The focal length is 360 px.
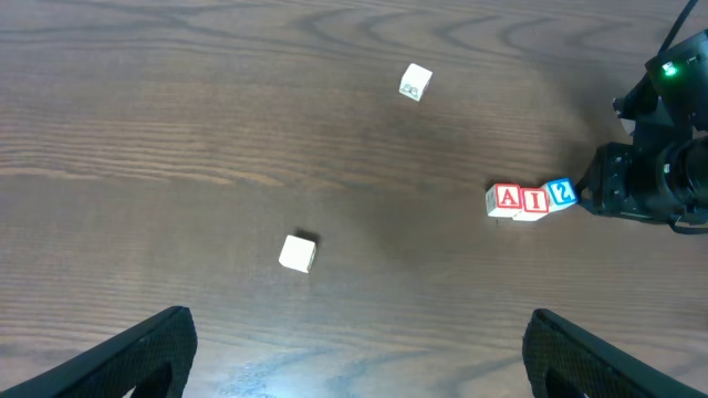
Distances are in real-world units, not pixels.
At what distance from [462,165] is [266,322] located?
0.296 meters

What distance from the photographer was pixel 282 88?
18.97 inches

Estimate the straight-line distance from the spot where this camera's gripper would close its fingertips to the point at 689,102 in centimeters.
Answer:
30.6

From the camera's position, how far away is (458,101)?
483mm

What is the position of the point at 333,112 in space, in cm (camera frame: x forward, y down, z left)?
(47.1, -11.4, 3.1)

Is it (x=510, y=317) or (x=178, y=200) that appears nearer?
(x=510, y=317)

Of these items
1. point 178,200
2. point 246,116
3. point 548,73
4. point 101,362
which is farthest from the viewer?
point 548,73

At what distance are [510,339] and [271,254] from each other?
0.910ft

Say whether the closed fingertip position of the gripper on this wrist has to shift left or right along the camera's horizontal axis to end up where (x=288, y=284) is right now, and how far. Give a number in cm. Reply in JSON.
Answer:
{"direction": "left", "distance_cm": 7.5}

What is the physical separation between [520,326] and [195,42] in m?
0.555

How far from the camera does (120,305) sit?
38.3 cm

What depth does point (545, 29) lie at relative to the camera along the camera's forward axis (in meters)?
0.529

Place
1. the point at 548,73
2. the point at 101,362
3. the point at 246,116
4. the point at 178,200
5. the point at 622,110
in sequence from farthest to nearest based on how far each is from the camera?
the point at 548,73
the point at 246,116
the point at 178,200
the point at 622,110
the point at 101,362

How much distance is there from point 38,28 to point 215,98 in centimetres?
28.6

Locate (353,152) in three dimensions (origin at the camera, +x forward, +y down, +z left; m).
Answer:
(0.453, -0.059, 0.005)

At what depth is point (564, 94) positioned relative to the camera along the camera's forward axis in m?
0.492

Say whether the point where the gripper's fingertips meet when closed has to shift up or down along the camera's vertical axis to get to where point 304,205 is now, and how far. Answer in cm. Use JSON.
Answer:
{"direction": "up", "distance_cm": 2.7}

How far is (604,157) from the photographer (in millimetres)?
339

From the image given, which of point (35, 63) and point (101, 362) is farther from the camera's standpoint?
point (35, 63)

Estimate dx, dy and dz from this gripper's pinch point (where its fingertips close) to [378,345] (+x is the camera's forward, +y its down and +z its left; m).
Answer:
(0.284, 0.121, -0.024)

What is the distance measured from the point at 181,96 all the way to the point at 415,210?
0.339 m

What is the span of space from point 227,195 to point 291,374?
213mm

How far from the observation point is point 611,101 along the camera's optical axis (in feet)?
1.612

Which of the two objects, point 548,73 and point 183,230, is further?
point 548,73

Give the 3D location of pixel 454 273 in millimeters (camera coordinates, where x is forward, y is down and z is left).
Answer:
(407, 84, -110)

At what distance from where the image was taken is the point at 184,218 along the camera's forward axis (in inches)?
16.44

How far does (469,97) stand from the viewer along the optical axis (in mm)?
485
